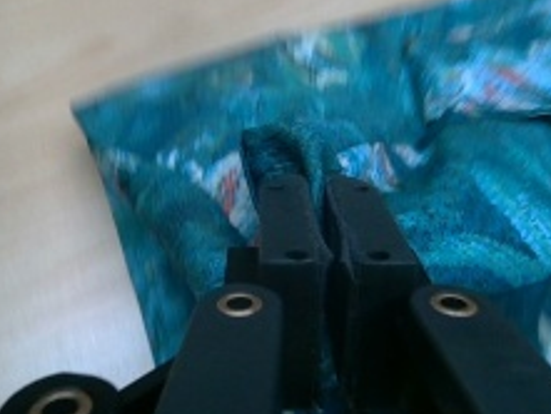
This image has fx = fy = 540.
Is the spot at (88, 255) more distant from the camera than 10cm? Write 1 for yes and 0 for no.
1
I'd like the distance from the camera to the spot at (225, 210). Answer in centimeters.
16.9cm
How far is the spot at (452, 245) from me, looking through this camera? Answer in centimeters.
16.1cm
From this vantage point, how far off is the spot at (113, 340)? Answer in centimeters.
15.3cm
